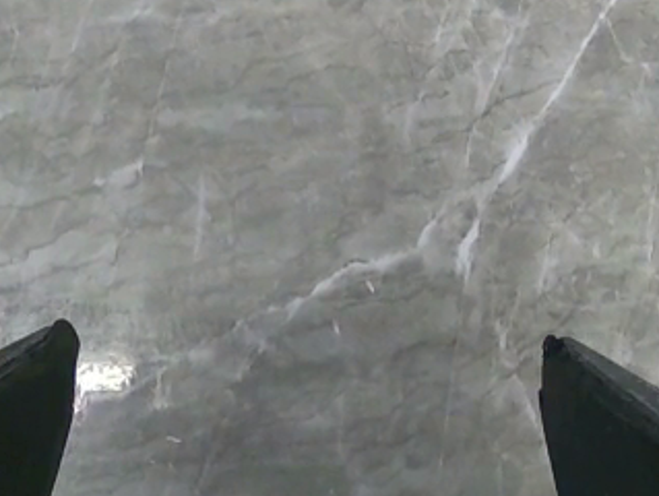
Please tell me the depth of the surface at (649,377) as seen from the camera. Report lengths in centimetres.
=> 29.6
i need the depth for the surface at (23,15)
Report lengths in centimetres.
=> 28.0
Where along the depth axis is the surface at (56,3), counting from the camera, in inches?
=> 11.1
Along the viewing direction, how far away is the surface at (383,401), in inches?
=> 11.0
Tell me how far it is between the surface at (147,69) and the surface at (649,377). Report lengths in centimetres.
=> 21.3
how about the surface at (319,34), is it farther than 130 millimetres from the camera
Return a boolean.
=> True
